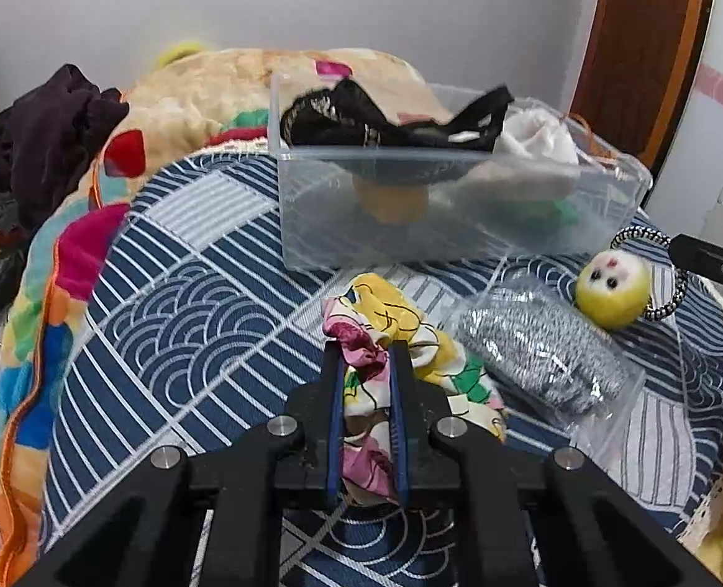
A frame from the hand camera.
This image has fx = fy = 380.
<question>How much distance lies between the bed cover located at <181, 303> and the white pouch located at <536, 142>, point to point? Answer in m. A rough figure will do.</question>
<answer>Roughly 0.23 m in a straight line.</answer>
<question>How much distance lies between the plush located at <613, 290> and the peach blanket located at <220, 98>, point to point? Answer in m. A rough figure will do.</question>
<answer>Roughly 0.67 m in a straight line.</answer>
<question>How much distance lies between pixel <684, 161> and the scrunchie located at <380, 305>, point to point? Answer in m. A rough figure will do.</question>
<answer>Roughly 1.43 m in a straight line.</answer>
